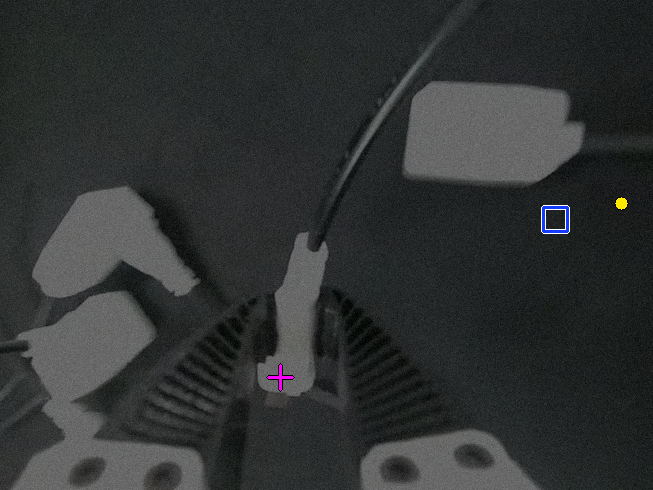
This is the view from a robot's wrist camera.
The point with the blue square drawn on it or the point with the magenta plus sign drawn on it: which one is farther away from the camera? The point with the blue square drawn on it.
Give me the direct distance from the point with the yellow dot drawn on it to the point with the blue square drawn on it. 2.2 centimeters.
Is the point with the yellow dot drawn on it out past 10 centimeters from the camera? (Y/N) Y.
